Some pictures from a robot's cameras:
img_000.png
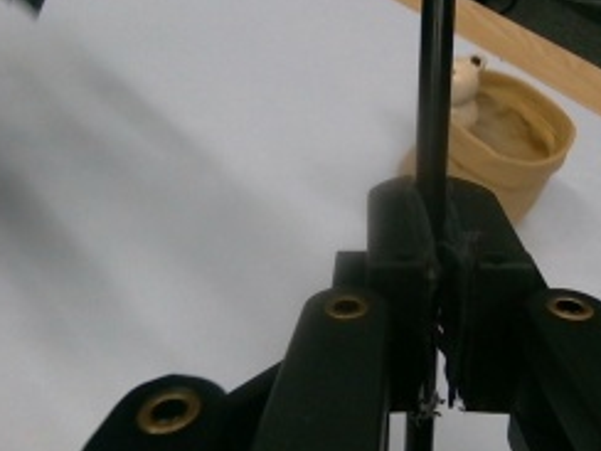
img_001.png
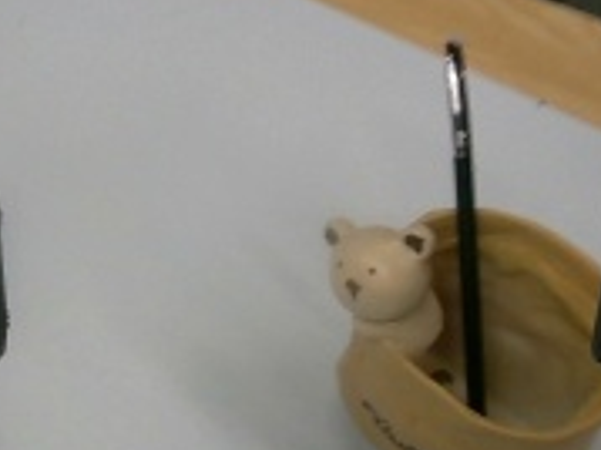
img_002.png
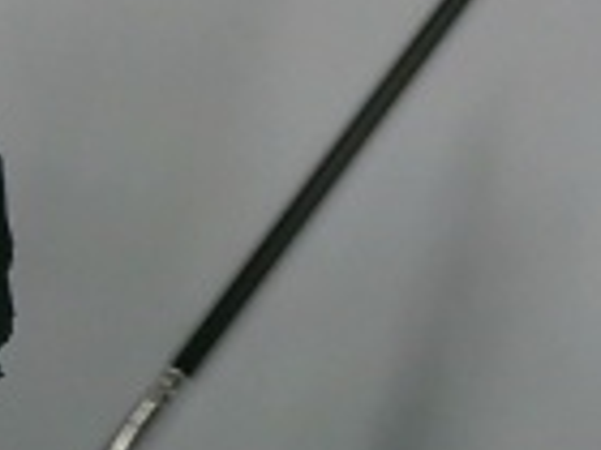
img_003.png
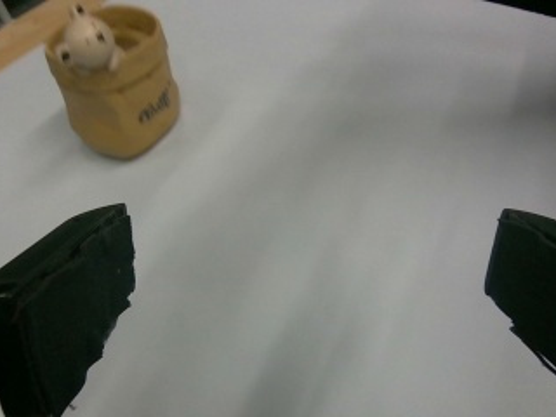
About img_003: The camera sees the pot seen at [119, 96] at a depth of 243 mm.
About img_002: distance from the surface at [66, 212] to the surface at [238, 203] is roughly 39 mm
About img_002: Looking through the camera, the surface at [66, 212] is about 212 mm away.
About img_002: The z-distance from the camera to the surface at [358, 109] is 210 mm.
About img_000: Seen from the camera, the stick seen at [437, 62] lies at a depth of 88 mm.
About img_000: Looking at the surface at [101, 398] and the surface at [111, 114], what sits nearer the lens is the surface at [101, 398].
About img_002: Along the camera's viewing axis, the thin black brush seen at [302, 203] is 205 mm out.
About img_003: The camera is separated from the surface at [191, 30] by 391 mm.
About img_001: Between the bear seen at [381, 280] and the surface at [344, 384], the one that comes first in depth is the bear seen at [381, 280].
